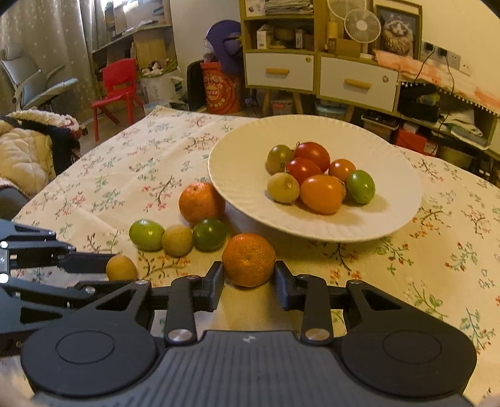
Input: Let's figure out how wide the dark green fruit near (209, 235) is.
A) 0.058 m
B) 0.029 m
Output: B
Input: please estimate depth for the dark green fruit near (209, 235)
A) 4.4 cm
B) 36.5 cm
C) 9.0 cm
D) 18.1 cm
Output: D
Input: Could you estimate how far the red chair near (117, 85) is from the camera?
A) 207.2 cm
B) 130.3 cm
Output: B
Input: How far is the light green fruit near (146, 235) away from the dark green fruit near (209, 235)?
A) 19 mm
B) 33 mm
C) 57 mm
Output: C
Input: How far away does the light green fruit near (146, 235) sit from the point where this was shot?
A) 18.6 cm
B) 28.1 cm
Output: A
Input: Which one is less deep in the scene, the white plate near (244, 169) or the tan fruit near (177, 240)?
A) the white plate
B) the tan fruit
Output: B
